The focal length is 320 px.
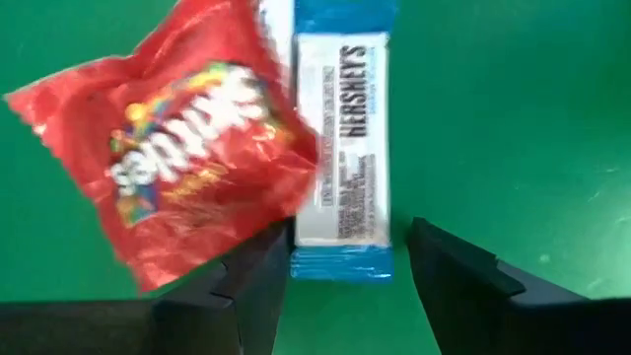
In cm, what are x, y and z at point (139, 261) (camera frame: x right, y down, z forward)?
(-5.5, 2.6, 9.7)

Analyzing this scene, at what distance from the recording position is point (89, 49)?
10.9cm

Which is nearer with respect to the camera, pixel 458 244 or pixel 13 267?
pixel 458 244

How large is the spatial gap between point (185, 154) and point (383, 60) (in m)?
0.069

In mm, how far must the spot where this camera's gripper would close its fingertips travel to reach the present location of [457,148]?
49

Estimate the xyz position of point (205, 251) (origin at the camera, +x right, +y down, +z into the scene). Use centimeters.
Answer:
(-3.5, 2.2, 9.6)

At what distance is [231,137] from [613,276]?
14.1 cm

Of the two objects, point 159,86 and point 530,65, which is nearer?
point 159,86

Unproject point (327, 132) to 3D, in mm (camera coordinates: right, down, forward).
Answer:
(2, -15, 103)

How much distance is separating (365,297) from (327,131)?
57 mm

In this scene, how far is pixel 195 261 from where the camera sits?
0.316 feet

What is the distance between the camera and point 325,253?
0.101 m

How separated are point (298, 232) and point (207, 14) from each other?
68 millimetres

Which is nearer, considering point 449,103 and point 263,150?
point 263,150

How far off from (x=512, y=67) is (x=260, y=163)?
9.9cm

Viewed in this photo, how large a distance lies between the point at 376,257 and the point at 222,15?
0.275 feet

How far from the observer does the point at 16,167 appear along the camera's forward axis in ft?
0.345

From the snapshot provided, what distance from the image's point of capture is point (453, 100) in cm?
11.6

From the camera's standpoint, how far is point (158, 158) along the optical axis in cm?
9.0

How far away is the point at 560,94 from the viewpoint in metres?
0.118

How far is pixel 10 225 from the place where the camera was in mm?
104

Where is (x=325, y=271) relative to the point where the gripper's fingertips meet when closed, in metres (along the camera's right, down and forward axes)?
(-0.009, 0.011, -0.010)

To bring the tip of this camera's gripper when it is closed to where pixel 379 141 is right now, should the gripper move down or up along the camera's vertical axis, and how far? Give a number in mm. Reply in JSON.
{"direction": "up", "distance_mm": 30}

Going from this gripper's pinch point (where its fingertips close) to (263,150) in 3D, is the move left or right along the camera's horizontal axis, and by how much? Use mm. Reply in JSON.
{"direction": "left", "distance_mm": 27}

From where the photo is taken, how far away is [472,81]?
0.116 metres
